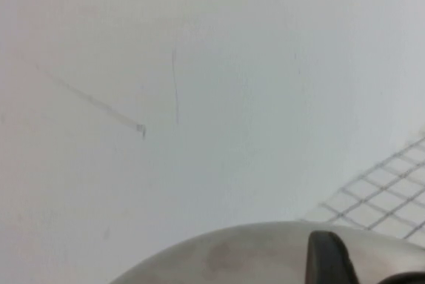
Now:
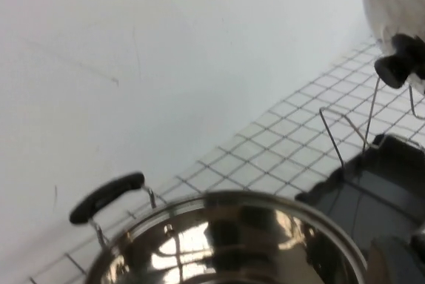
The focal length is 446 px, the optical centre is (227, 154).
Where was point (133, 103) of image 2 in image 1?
[165, 165]
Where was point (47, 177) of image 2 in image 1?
[26, 262]
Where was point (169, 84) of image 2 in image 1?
[216, 143]
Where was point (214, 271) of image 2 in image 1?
out of view
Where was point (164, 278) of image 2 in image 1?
out of view
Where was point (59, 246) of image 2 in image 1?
out of view
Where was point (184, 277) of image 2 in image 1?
out of view
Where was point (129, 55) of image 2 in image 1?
[165, 99]
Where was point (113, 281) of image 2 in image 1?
out of view
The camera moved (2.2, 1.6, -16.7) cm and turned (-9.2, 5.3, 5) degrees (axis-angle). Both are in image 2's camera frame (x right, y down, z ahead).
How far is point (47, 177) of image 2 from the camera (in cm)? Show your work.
In image 1: (26, 262)
Lens distortion: small
Corrected for the turn = (26, 262) rotated by (9.2, -5.3, -5) degrees = (-12, 211)
Shift in x = -12 - 47 = -59 px
Pixels from centre = -12 - 227 = -239 px
Depth = (focal length * move right - pixels from centre * move ahead) / shift = (446 * 2.2 - (-239) * (-16.7)) / (-59) = (981.2 - 3991.3) / (-59) = -3010.1 / (-59) = 51.0 cm
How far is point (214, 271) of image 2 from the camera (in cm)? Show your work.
In image 1: out of view, so can't triangulate
Estimated depth: about 48.0 cm
